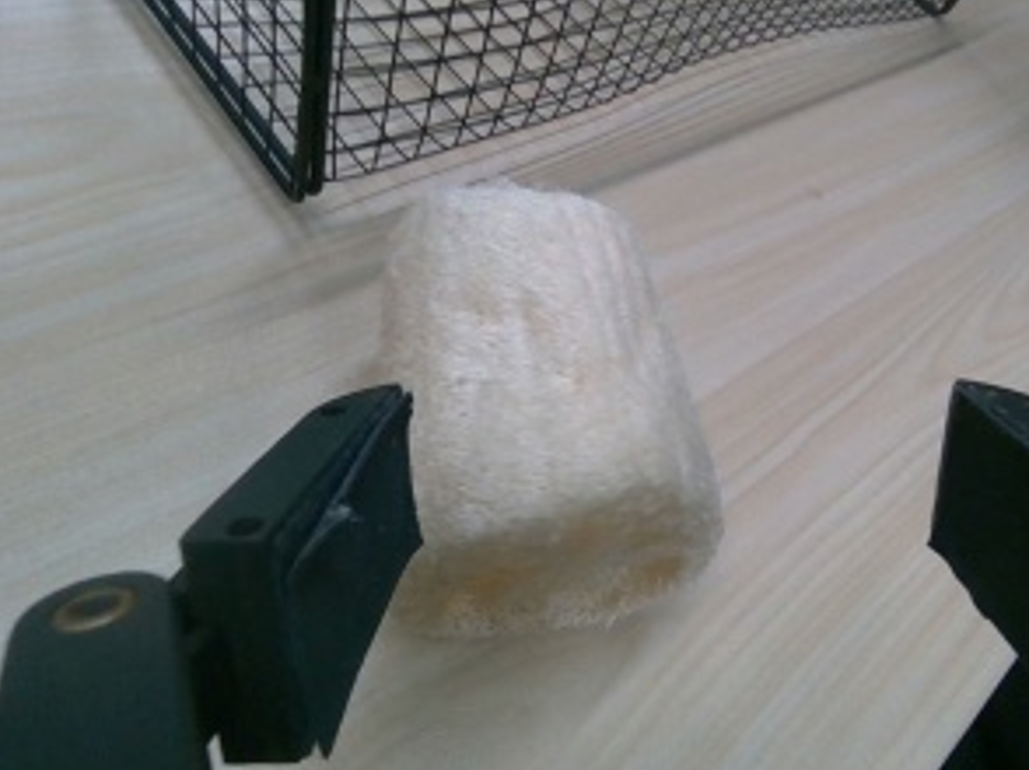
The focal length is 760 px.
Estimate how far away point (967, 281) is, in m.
0.290
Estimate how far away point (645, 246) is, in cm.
23.9
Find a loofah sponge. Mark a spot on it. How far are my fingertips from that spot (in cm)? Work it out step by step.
Where the fingertips would meet: at (667, 432), depth: about 11.4 cm
Loofah sponge: at (561, 474), depth: about 11.6 cm
Ahead = object depth - fingertip depth = 11.6 - 11.4 = 0.2 cm
Right of the fingertips: about -1.6 cm
Down from the fingertips: about 0.7 cm
Total distance = sqrt(ahead^2 + right^2 + down^2) = sqrt(0.2^2 + (-1.6)^2 + 0.7^2) = 1.8 cm
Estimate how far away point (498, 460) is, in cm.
11.9
